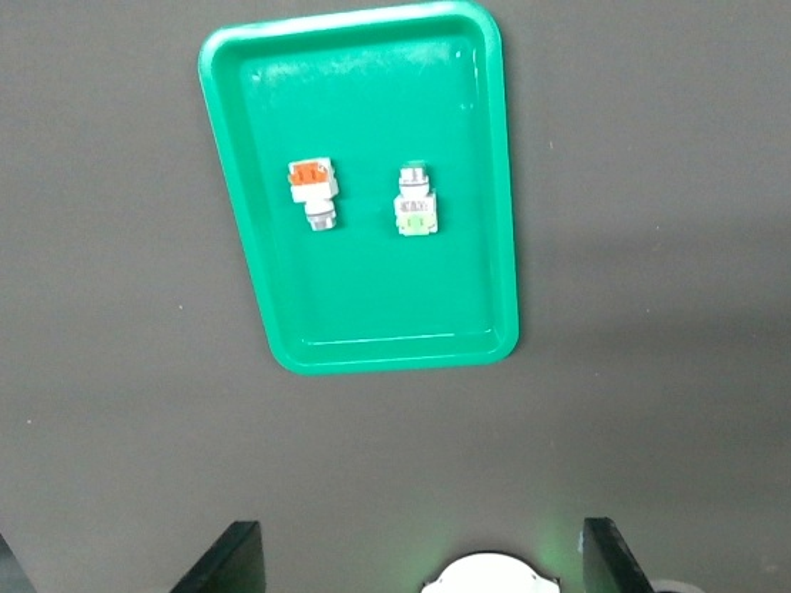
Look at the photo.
To line up with the green tray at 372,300, the gripper must shift left.
The forward offset of the green tray from the gripper's fingertips along the tool axis is 43.2 cm.
In its own frame, the gripper should go toward the orange-faced button at 311,190 by 13.0 cm to the left and 17.8 cm up.
From the fingertips, the distance to the green-faced button at 415,207 comes to 40.4 cm.
For the arm to point straight at the green tray, its up/down shift in the gripper's own frame is 7.6 cm up.
